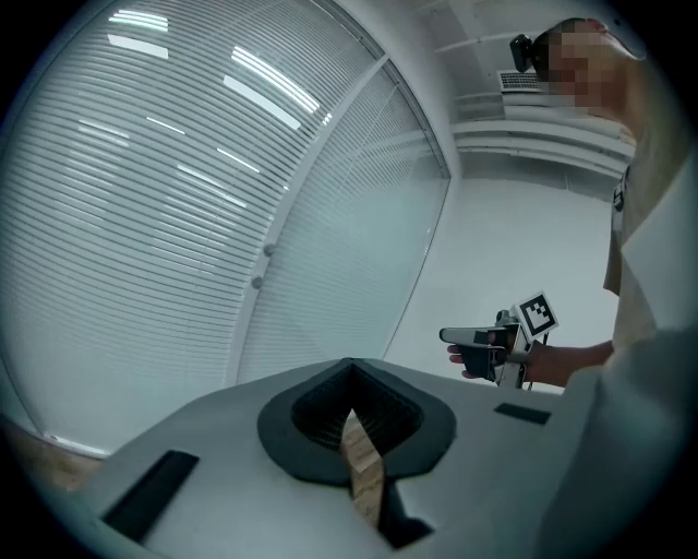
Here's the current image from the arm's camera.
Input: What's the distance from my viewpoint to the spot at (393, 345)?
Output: Around 125.7cm.
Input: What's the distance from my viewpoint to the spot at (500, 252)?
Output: Around 109.9cm.
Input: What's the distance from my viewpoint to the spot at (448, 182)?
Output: Around 118.7cm.
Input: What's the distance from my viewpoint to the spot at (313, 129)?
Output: Around 42.4cm.
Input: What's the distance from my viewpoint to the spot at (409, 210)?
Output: Around 90.5cm.
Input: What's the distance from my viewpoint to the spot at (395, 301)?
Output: Around 106.5cm.
